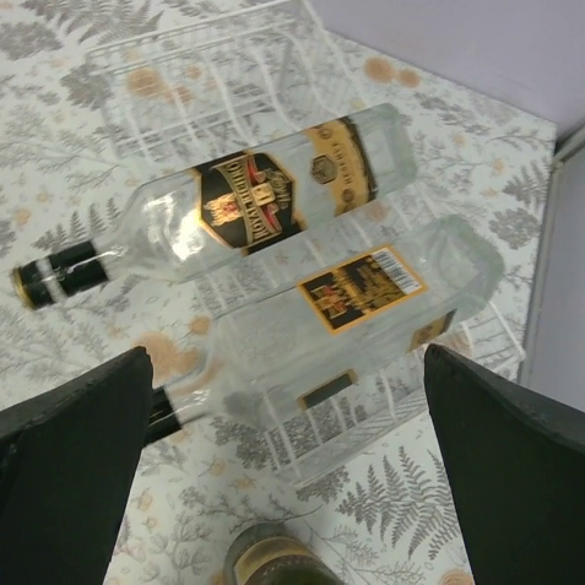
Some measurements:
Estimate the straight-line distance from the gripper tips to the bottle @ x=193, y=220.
17.0 centimeters
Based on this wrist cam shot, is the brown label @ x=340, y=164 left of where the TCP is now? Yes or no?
no
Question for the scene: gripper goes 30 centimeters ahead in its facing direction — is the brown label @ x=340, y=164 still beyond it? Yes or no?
no
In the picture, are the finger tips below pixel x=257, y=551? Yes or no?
no
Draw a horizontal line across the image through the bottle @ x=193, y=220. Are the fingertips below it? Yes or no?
yes
